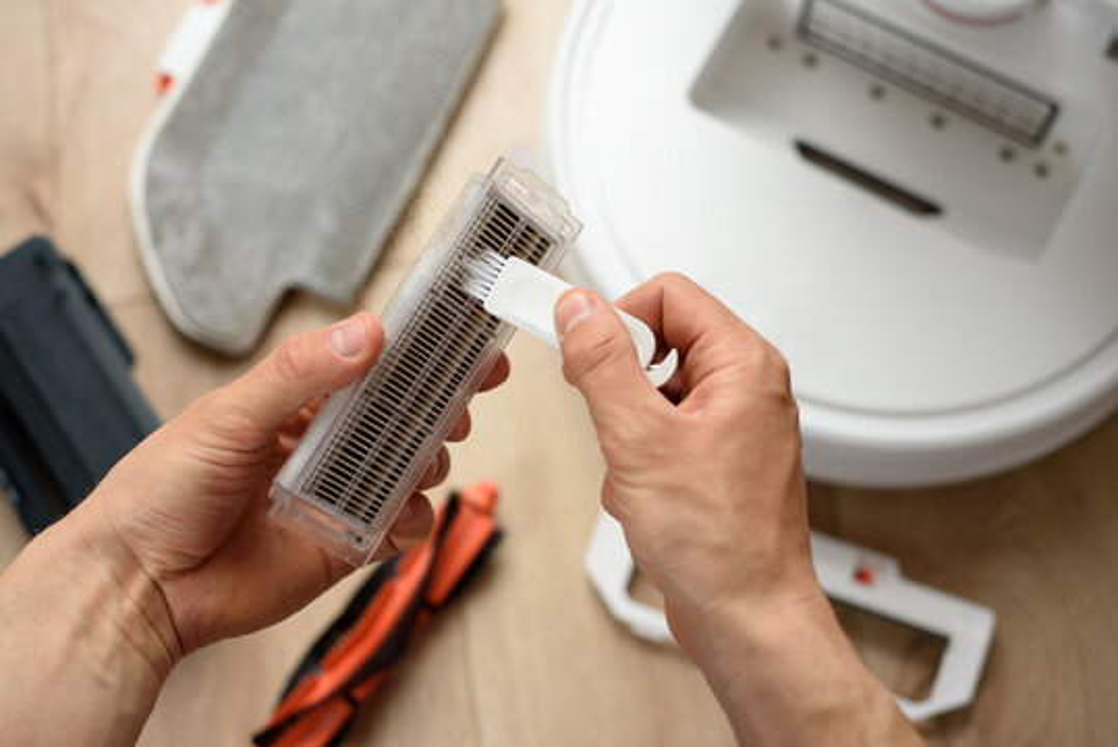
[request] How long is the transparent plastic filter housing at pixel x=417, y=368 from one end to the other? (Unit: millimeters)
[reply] 135
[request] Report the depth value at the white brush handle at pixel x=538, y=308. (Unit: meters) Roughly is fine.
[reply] 0.55
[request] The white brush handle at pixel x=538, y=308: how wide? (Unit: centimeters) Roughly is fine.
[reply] 2
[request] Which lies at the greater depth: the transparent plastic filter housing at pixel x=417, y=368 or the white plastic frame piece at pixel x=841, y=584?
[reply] white plastic frame piece
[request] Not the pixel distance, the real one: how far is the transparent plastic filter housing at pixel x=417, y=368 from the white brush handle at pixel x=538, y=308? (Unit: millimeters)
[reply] 44
